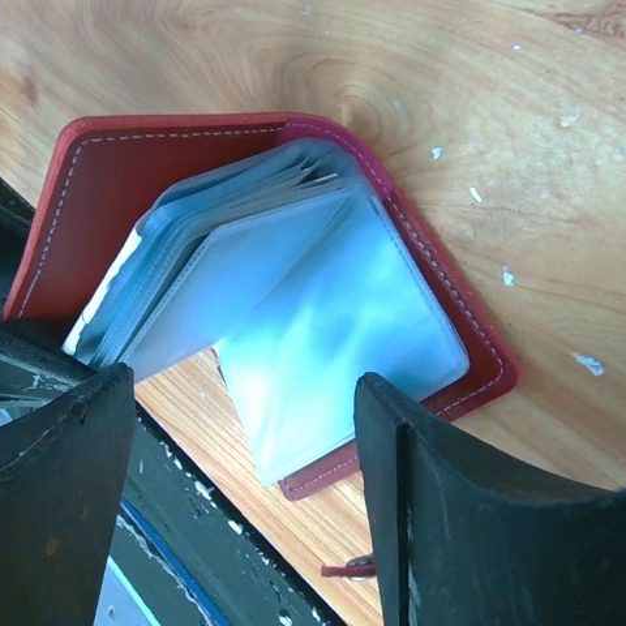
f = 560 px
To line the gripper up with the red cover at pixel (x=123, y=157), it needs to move 1 in to the left.
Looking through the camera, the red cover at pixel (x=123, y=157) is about 4 in away.
